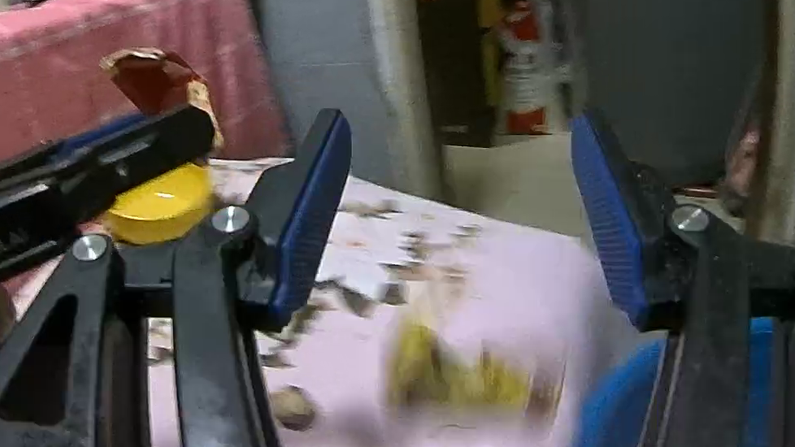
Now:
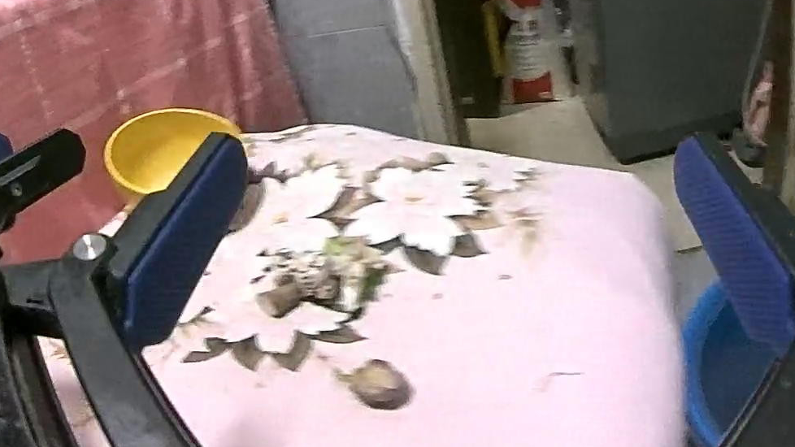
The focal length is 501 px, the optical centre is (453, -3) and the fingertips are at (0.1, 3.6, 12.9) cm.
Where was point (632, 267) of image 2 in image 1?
[546, 333]
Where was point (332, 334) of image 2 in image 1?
[265, 358]
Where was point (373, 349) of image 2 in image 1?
[295, 376]
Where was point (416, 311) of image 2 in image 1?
[340, 348]
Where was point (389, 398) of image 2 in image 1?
[298, 421]
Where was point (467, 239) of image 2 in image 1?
[397, 288]
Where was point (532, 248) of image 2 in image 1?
[454, 303]
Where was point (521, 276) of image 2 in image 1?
[439, 328]
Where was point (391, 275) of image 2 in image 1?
[324, 312]
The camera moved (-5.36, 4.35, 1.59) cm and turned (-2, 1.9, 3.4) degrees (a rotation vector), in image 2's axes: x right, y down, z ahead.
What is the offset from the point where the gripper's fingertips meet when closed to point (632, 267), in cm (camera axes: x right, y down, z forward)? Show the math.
Same point in image 1: (546, 333)
Lens distortion: too large to triangulate
Estimated depth ≈ 29.9 cm
Right of the camera ≈ 12.6 cm
Down from the camera ≈ 19.1 cm
From the fingertips = (right, down, depth) - fingertips = (12.6, 19.1, 29.9) - (0.1, 3.6, 12.9) = (12.5, 15.5, 17.0) cm
Between the fingers? no
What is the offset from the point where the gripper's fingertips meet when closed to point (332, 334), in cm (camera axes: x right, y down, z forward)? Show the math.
Same point in image 1: (265, 358)
Lens distortion: too large to triangulate
Estimated depth ≈ 27.2 cm
Right of the camera ≈ -8.1 cm
Down from the camera ≈ 22.6 cm
From the fingertips = (right, down, depth) - fingertips = (-8.1, 22.6, 27.2) - (0.1, 3.6, 12.9) = (-8.2, 19.0, 14.3) cm
Between the fingers? no
